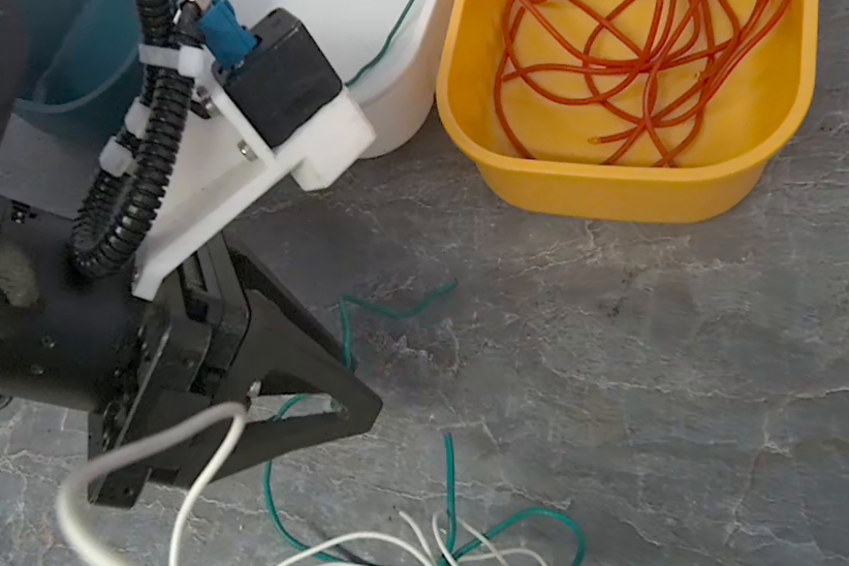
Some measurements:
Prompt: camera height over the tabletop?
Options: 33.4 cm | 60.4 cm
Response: 33.4 cm

